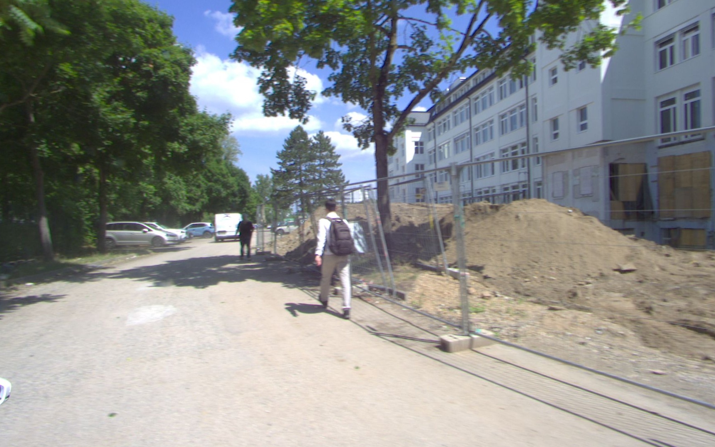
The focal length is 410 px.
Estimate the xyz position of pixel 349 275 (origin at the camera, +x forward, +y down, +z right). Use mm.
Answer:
(6168, 755, -109)

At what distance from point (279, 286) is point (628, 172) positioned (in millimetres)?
27992

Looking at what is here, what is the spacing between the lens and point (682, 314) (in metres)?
5.82

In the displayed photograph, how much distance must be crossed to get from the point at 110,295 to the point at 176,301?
5.57 feet

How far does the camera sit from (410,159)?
2790 inches

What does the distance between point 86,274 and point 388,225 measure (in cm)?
859

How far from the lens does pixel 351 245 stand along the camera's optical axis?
595cm

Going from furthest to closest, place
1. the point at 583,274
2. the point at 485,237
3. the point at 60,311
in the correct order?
the point at 485,237, the point at 583,274, the point at 60,311

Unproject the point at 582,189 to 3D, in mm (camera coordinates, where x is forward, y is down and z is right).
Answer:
(29209, -2368, 16429)

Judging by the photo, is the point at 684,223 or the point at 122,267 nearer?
the point at 122,267

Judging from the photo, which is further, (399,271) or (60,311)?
(399,271)

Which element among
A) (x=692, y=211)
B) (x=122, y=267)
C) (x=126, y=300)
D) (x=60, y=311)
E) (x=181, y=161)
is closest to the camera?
(x=60, y=311)

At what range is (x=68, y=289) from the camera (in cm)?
888

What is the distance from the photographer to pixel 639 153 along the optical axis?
90.2 ft

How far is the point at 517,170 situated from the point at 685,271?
35549 mm

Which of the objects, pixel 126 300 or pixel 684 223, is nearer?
pixel 126 300

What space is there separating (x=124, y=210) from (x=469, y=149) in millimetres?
41230

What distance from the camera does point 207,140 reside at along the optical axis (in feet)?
61.3

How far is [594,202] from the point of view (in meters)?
28.0

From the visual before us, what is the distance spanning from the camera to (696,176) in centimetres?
2420

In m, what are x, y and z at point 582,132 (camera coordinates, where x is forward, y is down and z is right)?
(28.77, -6.28, 16.18)

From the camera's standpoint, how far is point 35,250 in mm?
15901

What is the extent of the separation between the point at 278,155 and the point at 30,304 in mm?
67332
